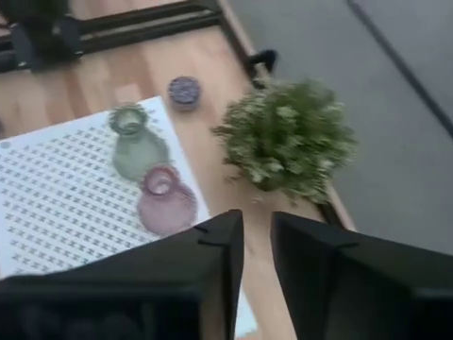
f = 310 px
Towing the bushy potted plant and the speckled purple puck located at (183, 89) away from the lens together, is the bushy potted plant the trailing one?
Yes.
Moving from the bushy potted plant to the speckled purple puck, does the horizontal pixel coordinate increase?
No.
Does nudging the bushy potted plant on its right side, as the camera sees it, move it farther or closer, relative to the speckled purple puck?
Closer.
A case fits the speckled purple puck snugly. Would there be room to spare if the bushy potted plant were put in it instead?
No.
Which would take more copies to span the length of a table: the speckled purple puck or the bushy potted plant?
The speckled purple puck.
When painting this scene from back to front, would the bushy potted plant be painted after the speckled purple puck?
Yes.
